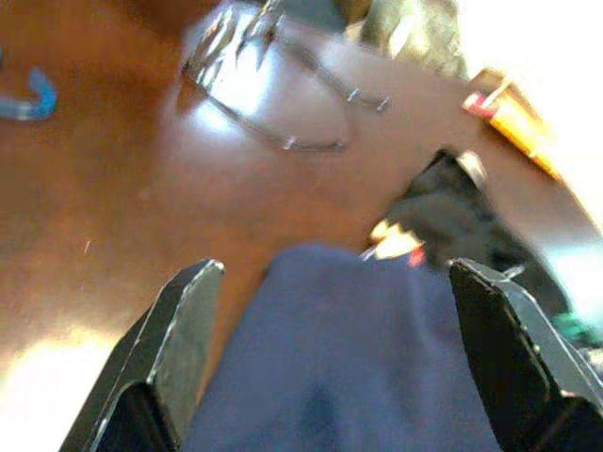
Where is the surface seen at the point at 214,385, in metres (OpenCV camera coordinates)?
(-0.046, 0.082, 0.195)

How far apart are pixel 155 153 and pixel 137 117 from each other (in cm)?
3.5

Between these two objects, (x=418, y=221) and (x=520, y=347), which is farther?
(x=418, y=221)

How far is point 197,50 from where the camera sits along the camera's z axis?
36.0cm

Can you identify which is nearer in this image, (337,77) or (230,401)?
(230,401)

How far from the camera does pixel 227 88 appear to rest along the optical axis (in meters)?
0.347

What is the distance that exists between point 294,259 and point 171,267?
7.7 centimetres

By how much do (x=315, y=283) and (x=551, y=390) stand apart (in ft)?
0.617

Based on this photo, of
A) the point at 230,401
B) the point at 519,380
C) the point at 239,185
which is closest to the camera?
the point at 519,380

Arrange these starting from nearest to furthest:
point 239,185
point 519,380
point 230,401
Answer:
point 519,380
point 230,401
point 239,185

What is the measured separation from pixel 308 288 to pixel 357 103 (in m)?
0.268

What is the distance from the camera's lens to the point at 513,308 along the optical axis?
7.8 cm

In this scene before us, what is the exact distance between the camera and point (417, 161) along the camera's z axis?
1.390 ft

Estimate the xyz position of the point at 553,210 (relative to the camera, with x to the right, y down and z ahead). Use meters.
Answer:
(0.336, -0.019, 0.516)

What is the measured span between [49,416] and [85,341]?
33 millimetres

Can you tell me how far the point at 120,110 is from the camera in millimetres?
276

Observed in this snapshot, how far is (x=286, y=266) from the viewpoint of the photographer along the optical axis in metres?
0.249

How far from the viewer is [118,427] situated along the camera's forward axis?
6.1cm

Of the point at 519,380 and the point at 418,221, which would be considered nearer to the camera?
the point at 519,380

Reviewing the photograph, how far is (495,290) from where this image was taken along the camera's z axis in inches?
3.34

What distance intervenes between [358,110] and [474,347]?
1.218ft

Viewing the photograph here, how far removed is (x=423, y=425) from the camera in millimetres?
221

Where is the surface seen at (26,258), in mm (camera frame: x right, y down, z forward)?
(-139, 17, 192)
